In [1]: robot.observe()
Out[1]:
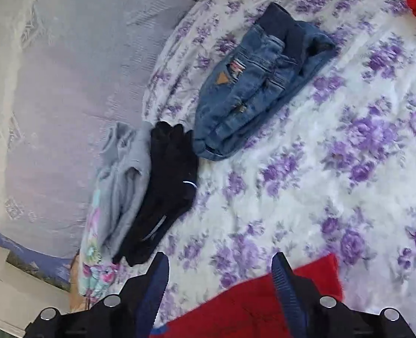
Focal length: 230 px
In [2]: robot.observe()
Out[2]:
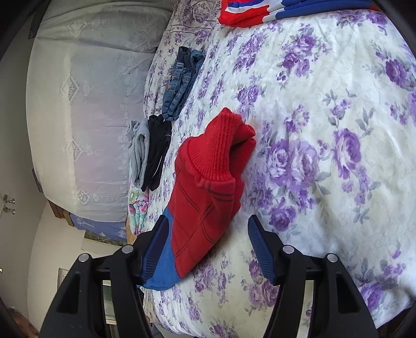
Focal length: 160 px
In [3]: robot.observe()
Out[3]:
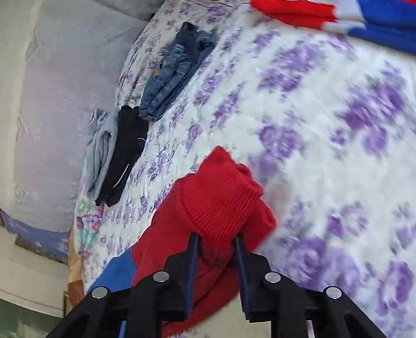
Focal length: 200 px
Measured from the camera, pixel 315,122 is 12 cm away.
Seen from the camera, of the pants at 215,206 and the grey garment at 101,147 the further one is the grey garment.
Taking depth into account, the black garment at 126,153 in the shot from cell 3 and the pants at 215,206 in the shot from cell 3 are 45 cm apart.
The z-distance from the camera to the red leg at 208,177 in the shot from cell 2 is 12 cm.
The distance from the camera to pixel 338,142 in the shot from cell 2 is 6 cm.
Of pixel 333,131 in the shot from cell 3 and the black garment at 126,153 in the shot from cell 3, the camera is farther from the black garment at 126,153 in the shot from cell 3.
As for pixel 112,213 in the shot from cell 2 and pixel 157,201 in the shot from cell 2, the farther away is pixel 112,213 in the shot from cell 2.
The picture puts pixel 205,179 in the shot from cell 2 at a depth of 12 cm.
